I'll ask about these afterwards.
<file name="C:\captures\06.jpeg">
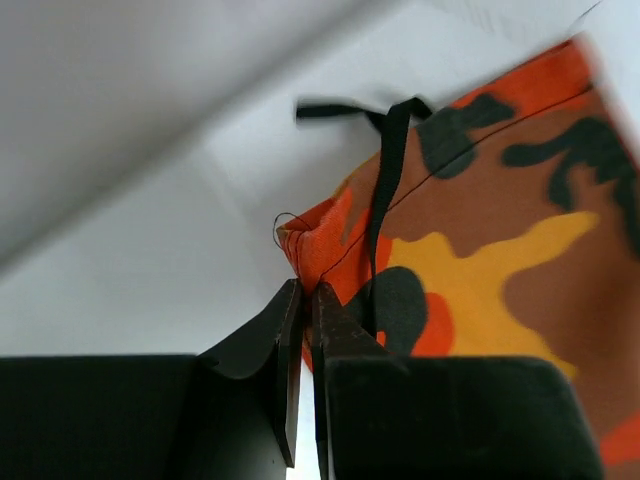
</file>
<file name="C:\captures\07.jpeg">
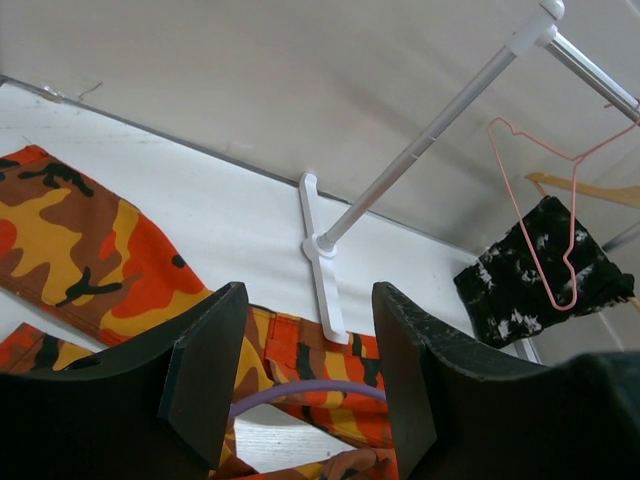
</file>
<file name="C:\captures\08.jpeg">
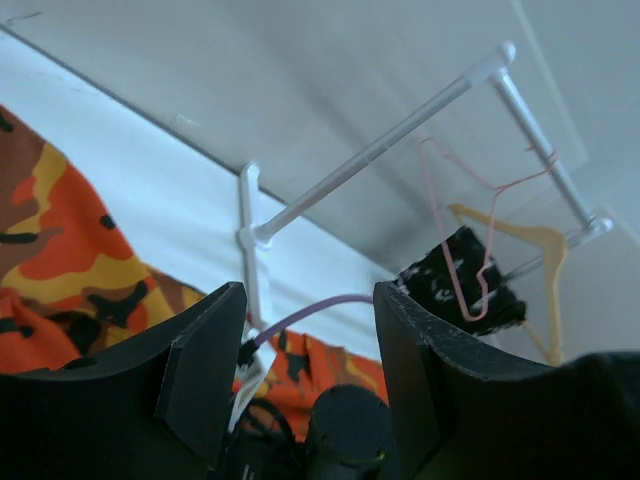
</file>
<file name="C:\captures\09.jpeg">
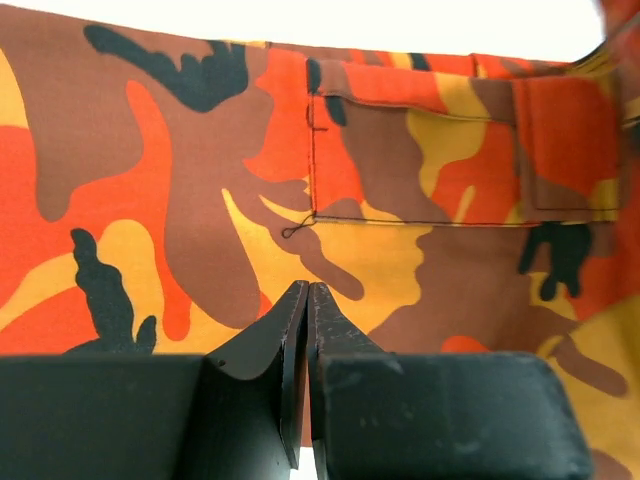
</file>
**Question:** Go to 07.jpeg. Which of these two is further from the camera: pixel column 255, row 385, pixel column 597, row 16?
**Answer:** Pixel column 597, row 16 is the farther one.

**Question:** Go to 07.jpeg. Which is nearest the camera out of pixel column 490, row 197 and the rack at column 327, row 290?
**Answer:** The closer one is the rack at column 327, row 290.

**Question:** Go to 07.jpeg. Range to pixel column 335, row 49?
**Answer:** Somewhere near 24.2 inches.

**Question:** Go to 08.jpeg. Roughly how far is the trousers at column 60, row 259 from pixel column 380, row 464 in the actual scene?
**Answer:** It's about 15.2 inches.

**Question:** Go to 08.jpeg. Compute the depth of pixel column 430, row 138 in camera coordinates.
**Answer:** I'd say 31.7 inches.

